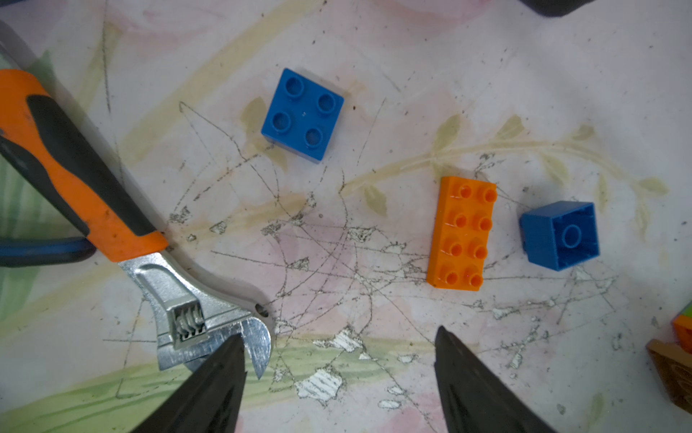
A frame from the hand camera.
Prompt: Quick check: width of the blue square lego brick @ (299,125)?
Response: 3.1 centimeters

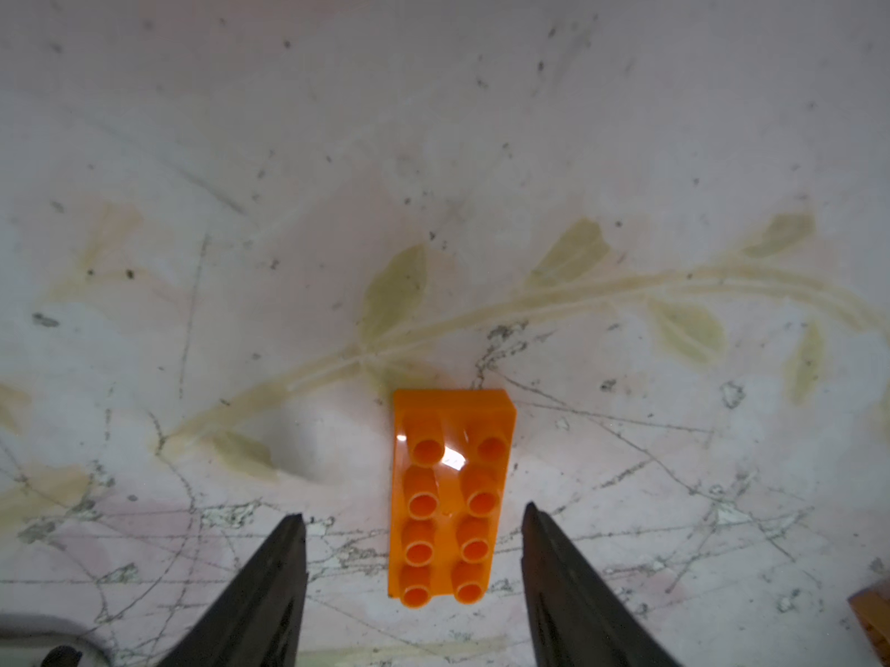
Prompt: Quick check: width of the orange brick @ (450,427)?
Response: 3.0 centimeters

